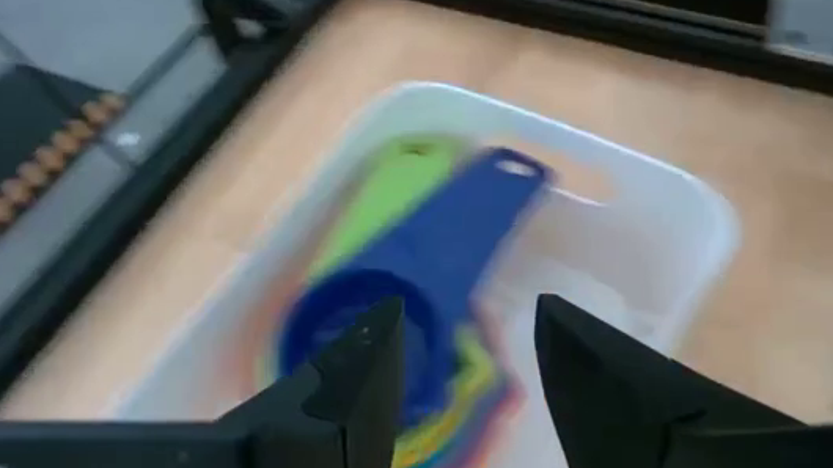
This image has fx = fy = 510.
### Relative to the basket located at (670, 217), is the gripper on the right or the left in this photo? Answer in JSON.
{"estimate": "left"}

### Measured directly from the gripper's fingertips, is the blue measuring cup located at (434, 247) more than 100 millimeters away? Answer in JSON.
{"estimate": false}

